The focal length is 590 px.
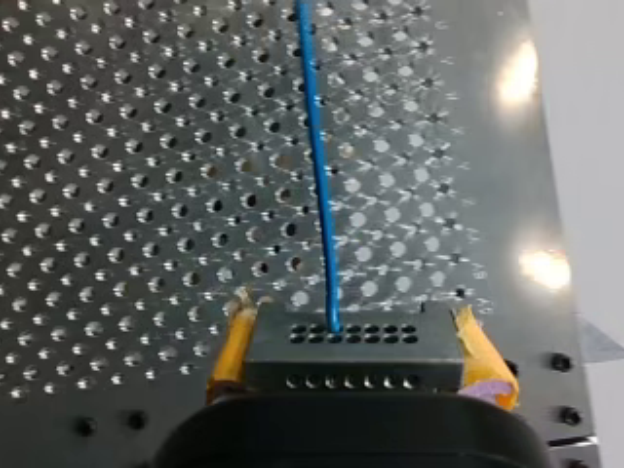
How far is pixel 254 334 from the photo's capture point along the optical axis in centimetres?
11.5

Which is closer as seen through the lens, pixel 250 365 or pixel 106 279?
pixel 250 365

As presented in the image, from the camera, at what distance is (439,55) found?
1.084 ft

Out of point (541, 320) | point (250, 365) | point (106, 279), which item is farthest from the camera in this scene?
point (106, 279)

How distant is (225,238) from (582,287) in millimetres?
209

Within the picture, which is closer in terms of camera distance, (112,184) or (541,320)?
(541,320)

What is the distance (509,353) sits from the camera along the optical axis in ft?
1.057

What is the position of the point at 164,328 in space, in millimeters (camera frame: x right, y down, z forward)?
(-84, 54, 340)

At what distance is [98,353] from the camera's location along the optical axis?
0.343 meters

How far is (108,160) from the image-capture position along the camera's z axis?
13.59 inches

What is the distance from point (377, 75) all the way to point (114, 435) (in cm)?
25.5

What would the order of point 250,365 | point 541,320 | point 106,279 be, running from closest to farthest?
point 250,365
point 541,320
point 106,279

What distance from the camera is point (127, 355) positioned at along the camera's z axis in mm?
342

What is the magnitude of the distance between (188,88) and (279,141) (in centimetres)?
6.0

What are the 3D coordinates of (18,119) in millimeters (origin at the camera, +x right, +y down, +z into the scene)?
(-169, -65, 351)

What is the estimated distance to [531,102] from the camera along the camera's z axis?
1.068 ft

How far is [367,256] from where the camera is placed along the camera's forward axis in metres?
0.330

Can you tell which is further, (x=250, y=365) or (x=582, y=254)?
(x=582, y=254)

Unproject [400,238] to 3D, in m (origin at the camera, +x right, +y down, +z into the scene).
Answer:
(0.050, 0.003, 0.329)

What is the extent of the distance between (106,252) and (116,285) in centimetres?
2.0

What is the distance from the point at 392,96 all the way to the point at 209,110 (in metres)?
0.105

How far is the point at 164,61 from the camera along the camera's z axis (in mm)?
344
